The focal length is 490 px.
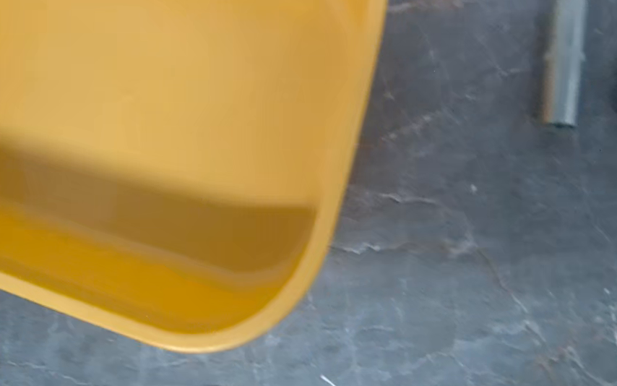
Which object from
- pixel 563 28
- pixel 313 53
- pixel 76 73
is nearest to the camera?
pixel 563 28

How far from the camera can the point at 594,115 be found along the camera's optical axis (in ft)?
0.664

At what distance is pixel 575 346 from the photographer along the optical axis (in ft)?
0.651

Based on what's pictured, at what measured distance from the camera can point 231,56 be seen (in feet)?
0.748

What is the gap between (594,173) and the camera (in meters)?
0.201

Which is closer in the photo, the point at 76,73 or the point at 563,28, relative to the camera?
the point at 563,28

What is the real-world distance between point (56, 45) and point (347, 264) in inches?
7.11

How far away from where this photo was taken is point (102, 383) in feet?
0.768

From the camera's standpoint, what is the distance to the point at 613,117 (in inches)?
7.93

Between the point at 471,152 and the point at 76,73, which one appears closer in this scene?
the point at 471,152

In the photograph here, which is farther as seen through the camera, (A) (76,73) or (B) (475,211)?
(A) (76,73)

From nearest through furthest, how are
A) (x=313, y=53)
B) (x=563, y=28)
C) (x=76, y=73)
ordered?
1. (x=563, y=28)
2. (x=313, y=53)
3. (x=76, y=73)

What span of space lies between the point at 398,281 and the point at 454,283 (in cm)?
2.3

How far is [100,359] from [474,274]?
0.180 m

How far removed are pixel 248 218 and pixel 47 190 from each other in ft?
0.355

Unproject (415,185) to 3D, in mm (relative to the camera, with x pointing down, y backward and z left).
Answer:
(-3, -213, -46)

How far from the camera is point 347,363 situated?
0.214m

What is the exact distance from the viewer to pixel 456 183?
0.210 m

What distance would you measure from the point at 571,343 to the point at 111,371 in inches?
8.09

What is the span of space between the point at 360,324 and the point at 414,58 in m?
0.112

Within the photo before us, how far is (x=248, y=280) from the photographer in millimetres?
219

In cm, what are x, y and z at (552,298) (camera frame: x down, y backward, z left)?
(3.9, -20.1, -9.8)

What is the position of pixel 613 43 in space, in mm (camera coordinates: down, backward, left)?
(-57, -203, -124)
